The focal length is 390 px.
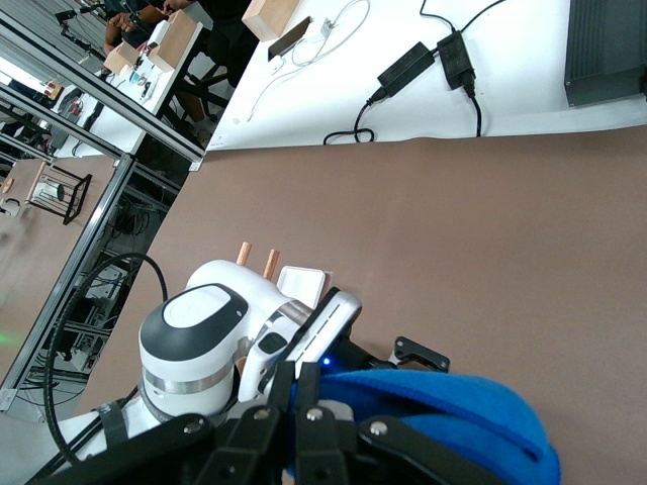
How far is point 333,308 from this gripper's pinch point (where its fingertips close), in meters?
0.146

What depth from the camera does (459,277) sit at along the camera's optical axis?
0.557m

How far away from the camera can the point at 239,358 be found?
343 mm

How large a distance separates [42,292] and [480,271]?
1809mm

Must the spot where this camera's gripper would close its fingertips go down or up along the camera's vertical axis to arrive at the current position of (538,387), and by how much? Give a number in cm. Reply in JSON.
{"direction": "down", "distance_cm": 10.5}

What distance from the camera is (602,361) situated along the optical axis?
41.9 centimetres

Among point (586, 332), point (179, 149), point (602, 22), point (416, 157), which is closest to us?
point (586, 332)

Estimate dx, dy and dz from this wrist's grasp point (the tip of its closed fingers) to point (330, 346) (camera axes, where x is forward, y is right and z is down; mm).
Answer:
(134, 14, 18)

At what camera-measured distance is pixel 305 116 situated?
0.966m

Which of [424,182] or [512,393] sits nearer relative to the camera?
[512,393]

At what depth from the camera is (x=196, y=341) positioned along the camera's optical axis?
31.6 cm

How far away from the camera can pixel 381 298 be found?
621 mm

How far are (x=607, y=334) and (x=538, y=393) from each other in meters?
0.099

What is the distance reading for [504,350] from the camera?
1.581 feet

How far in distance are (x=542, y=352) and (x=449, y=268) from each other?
0.165 m

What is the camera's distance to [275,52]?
120.1 cm

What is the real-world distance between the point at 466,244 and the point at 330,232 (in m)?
0.268

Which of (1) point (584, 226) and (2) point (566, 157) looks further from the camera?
(2) point (566, 157)

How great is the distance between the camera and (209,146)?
1.233 metres

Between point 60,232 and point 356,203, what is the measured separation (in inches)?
68.07

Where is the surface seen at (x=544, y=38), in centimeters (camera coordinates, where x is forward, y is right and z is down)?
(63.1, 35.6, -33.5)

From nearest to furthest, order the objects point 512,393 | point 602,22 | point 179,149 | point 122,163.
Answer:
point 512,393
point 602,22
point 179,149
point 122,163

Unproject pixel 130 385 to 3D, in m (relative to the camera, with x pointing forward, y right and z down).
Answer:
(0.955, -0.480, 0.348)

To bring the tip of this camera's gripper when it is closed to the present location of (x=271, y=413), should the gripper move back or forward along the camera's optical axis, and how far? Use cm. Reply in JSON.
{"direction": "back", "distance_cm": 4.5}

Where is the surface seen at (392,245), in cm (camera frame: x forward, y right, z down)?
(65.1, 11.1, 0.2)

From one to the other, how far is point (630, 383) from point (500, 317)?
0.143 meters

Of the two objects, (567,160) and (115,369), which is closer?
(567,160)
